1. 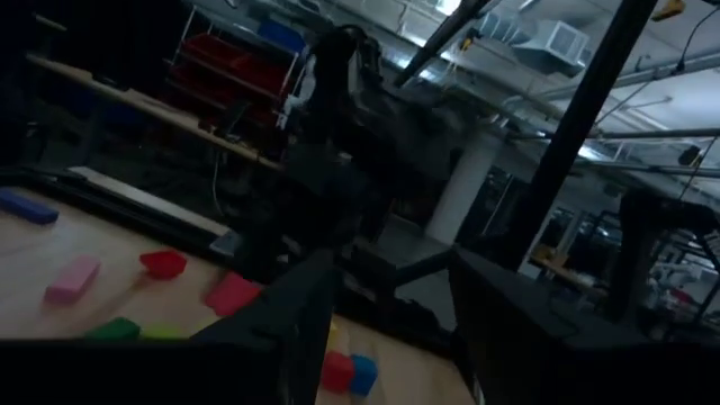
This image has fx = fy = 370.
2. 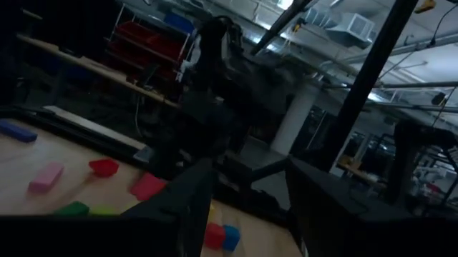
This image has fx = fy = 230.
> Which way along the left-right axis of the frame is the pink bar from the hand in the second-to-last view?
Left
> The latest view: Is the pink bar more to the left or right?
Left
